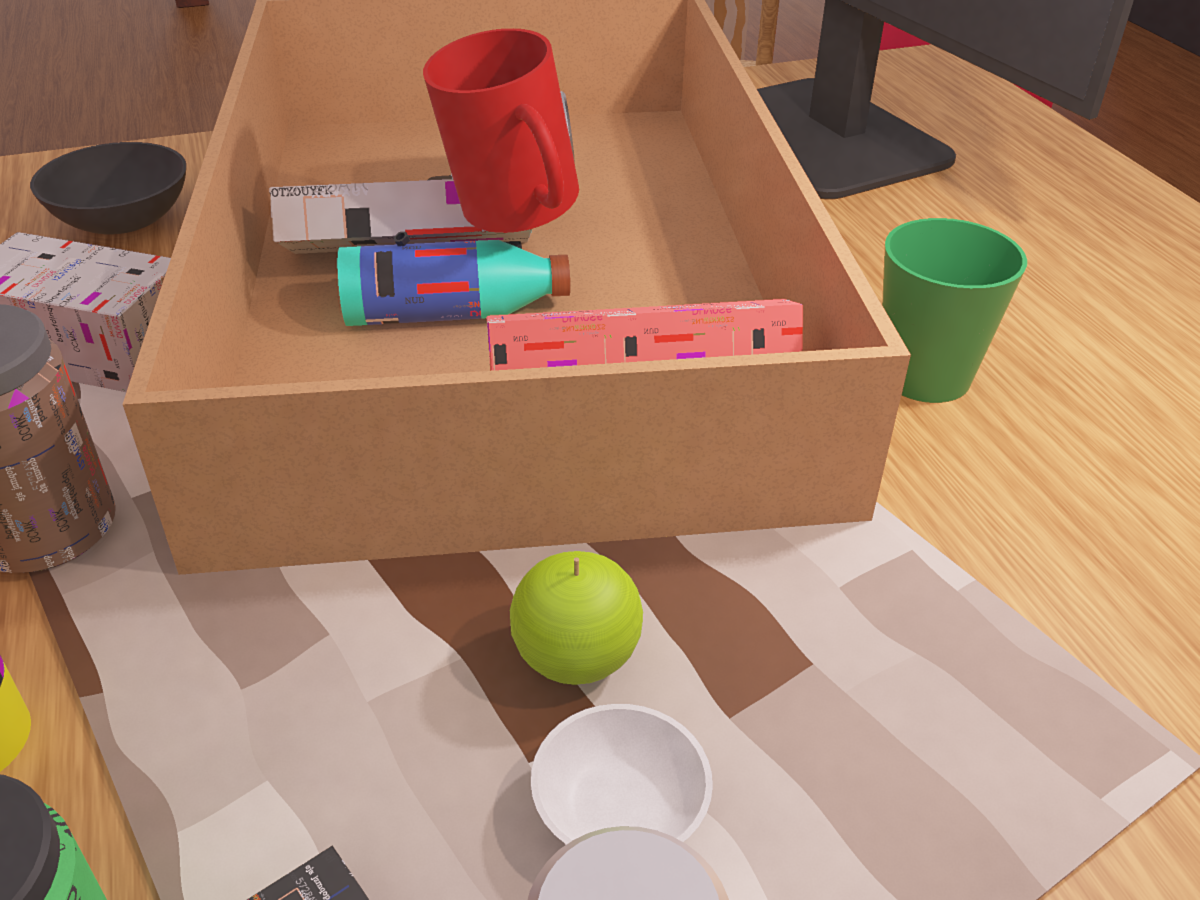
point (267, 219) or the bowl @ (621, 774) nearer camera - The bowl @ (621, 774).
point (916, 657) camera range - 58.5 cm.
which farther the monitor @ (975, 31) or the cup @ (946, 311) - The monitor.
point (268, 540) distance from lens - 61.6 cm.
the mug @ (503, 128) depth from viewpoint - 70.4 cm.
3D distance between the cup @ (946, 311) and point (916, 657) - 23.3 cm.
